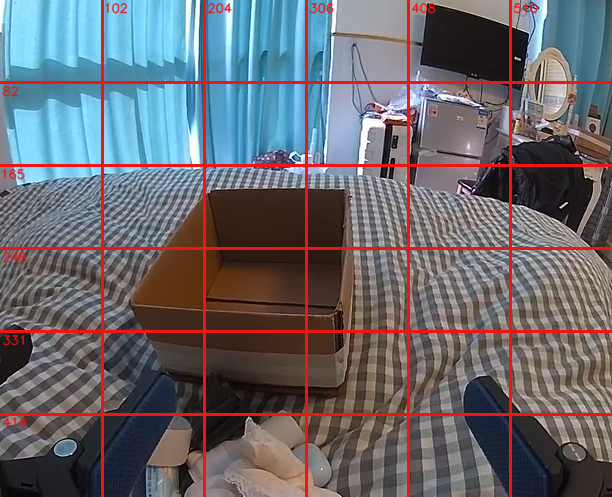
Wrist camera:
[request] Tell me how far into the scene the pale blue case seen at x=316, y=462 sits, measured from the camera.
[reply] Roughly 0.2 m from the viewpoint.
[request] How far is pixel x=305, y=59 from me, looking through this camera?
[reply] Looks like 2.2 m.
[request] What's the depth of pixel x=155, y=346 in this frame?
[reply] Close to 0.3 m.
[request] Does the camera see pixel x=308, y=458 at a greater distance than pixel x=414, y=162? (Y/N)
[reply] N
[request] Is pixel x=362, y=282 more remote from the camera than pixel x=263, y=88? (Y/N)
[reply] N
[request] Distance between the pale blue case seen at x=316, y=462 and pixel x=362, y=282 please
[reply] Around 0.3 m, point to point.
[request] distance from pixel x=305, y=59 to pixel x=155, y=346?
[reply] ~2.3 m
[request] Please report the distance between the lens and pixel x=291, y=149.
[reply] Pixel x=291, y=149 sits about 2.5 m away.
